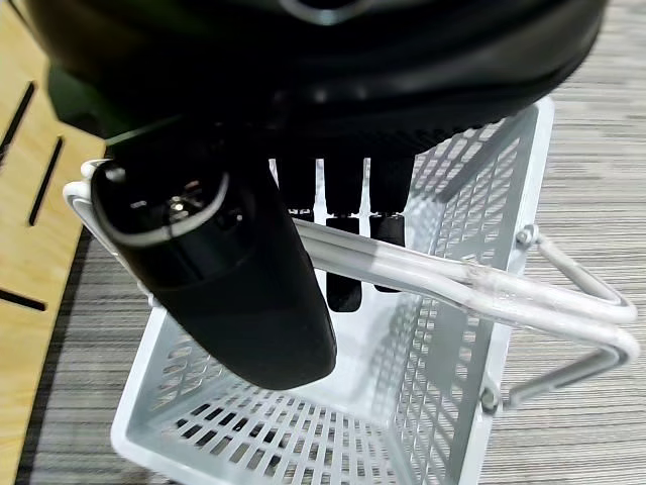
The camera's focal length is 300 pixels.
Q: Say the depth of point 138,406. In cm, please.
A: 25.5
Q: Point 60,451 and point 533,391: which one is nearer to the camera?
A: point 533,391
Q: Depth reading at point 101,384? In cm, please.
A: 58.8
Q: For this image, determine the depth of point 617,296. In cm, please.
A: 11.6
